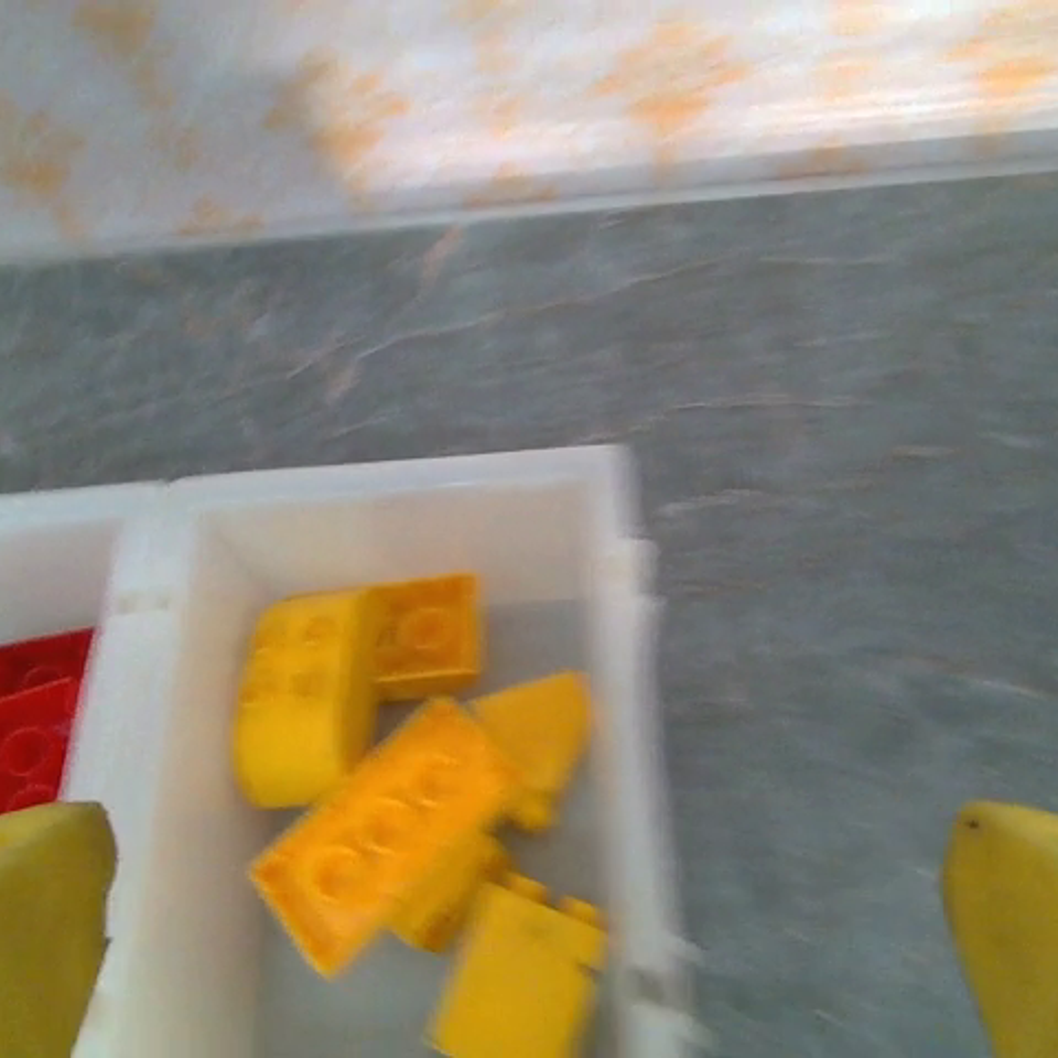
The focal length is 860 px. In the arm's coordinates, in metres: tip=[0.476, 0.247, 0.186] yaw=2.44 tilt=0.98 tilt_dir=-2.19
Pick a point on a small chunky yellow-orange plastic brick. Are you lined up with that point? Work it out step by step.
Small chunky yellow-orange plastic brick: pixel (435, 633)
Where the gripper would land if lowered straight down: (599, 937)
Error right in the picture ≈ -0.046 m
Error up in the picture ≈ 0.083 m
Picture right, in the arm's axes = (cos(yaw), sin(yaw)) = (cos(2.44), sin(2.44)) = (-0.764, 0.645)
Picture up, in the arm's axes = (-sin(yaw), cos(yaw)) = (-0.645, -0.764)
Move = error right · picture right + error up · picture up = -0.046 · (-0.764, 0.645) + 0.083 · (-0.645, -0.764) = (-0.018, -0.093) m
Goal = tip + move = (0.476, 0.247) + (-0.018, -0.093) = (0.458, 0.154) m
Distance to move = √((-0.018)² + (-0.093)²) = 0.095 m
Lined up (within 0.02 m)? 0.095 ≥ 0.02, so no
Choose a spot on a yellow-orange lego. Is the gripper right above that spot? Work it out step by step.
Yellow-orange lego: pixel (439, 781)
Where the gripper would land if lowered straight down: (599, 937)
Error right in the picture ≈ -0.038 m
Error up in the picture ≈ 0.036 m
Picture right, in the arm's axes = (cos(yaw), sin(yaw)) = (cos(2.44), sin(2.44)) = (-0.764, 0.645)
Picture up, in the arm's axes = (-sin(yaw), cos(yaw)) = (-0.645, -0.764)
Move = error right · picture right + error up · picture up = -0.038 · (-0.764, 0.645) + 0.036 · (-0.645, -0.764) = (0.006, -0.052) m
Goal = tip + move = (0.476, 0.247) + (0.006, -0.052) = (0.482, 0.195) m
Distance to move = √(0.006² + (-0.052)²) = 0.052 m
Lined up (within 0.02 m)? 0.052 ≥ 0.02, so no
